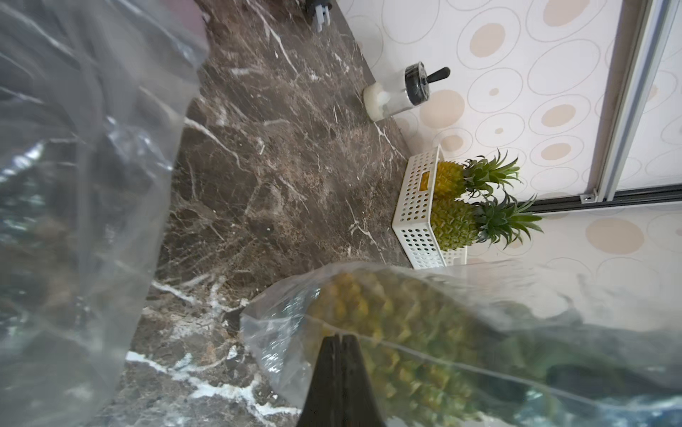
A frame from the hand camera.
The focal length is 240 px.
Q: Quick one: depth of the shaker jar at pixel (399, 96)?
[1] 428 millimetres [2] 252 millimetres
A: [1]
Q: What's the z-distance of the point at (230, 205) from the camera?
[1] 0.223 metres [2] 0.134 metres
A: [1]
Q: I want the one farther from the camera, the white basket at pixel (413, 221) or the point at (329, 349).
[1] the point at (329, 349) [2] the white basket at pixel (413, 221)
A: [2]
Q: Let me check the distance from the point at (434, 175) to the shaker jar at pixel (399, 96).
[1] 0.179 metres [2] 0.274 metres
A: [1]
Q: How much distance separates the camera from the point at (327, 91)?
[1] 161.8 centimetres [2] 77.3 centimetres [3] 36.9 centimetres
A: [3]
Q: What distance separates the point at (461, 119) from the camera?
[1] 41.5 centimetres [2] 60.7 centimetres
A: [2]
